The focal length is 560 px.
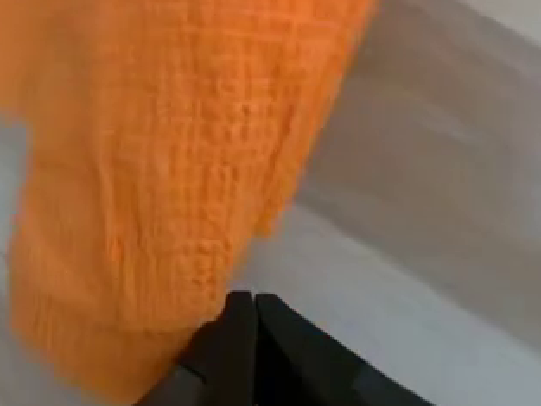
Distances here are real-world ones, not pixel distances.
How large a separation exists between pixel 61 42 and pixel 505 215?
0.292 ft

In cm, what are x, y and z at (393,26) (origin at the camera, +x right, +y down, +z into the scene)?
(2.1, -3.0, 10.0)

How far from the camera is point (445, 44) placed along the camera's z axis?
99mm

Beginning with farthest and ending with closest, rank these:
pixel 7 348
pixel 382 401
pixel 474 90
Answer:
pixel 7 348
pixel 474 90
pixel 382 401

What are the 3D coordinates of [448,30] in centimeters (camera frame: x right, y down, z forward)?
(2.9, -2.9, 9.8)

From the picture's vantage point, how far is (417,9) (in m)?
0.099

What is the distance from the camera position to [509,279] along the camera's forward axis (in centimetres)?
10.6

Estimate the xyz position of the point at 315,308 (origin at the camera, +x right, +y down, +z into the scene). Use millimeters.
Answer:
(9, 21, 113)

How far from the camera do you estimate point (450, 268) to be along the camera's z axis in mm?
107

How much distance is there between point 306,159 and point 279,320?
0.032 metres

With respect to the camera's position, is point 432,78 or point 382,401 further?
point 432,78

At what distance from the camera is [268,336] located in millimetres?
86

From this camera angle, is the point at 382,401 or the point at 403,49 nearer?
the point at 382,401

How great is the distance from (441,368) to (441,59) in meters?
0.058

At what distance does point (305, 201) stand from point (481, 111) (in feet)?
0.111

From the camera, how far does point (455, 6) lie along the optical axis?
9.7cm

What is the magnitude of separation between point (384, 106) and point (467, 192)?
0.021 m

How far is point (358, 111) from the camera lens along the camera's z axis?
4.08 inches

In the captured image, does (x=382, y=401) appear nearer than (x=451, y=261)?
Yes

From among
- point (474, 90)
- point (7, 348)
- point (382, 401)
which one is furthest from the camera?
point (7, 348)

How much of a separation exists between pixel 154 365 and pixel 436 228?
0.060 meters

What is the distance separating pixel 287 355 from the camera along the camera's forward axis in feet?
0.257

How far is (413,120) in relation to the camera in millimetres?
103
